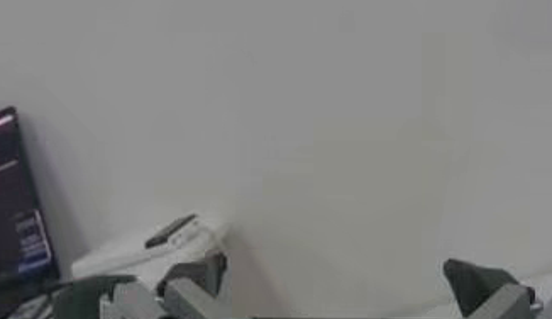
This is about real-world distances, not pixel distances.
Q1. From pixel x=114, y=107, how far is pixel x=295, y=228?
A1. approx. 293 mm

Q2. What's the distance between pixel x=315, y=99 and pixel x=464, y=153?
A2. approx. 196 mm

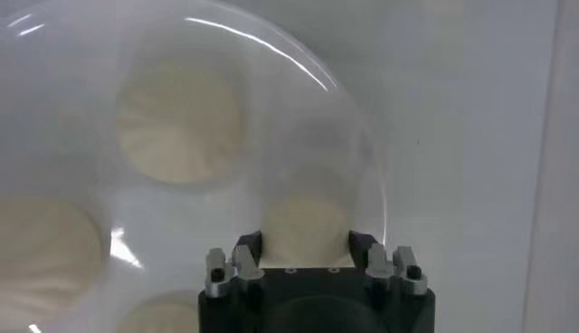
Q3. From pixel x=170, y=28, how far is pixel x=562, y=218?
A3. approx. 382 mm

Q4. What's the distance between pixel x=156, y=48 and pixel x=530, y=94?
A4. approx. 336 mm

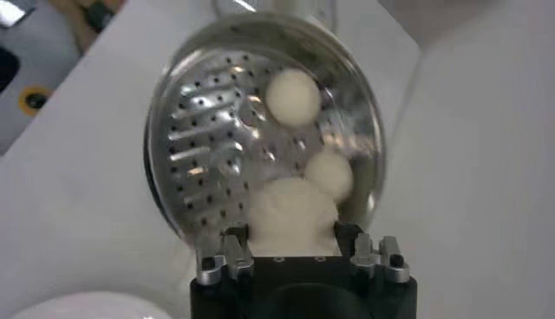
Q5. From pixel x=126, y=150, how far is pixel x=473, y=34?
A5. approx. 784 mm

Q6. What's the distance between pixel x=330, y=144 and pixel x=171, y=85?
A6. approx. 234 mm

